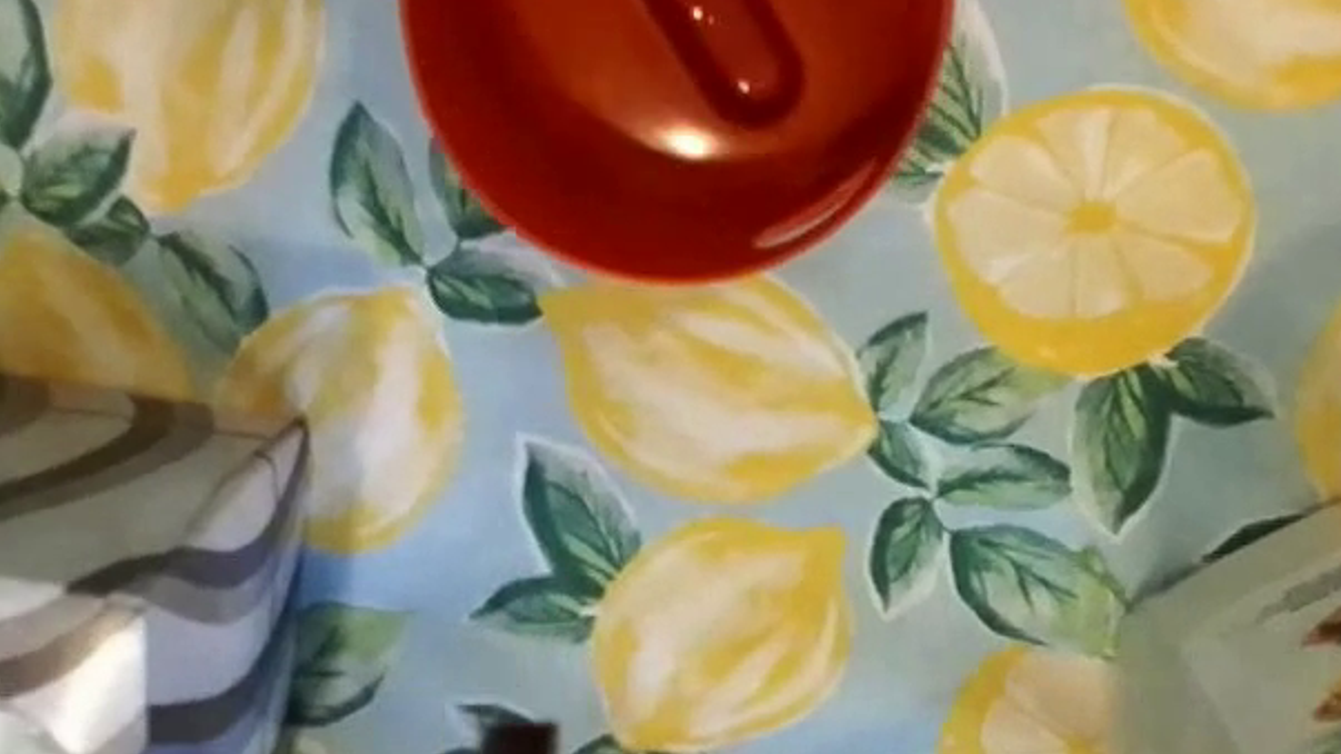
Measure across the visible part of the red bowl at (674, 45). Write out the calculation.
True size ≈ 12.7 cm
Opposite edges: (405, 41), (948, 41)
Size in pixels = 948 - 405 = 543 px
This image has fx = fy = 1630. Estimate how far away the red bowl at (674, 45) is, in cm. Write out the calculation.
Depth = focal length · true size / size in pixels = 1630 · 12.7 / 543 = 38.1 cm
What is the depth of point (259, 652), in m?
0.42
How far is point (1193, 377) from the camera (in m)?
0.44
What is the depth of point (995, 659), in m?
0.47
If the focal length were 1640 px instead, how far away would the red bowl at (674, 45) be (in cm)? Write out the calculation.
Depth = focal length · true size / size in pixels = 1640 · 12.7 / 543 = 38.4 cm
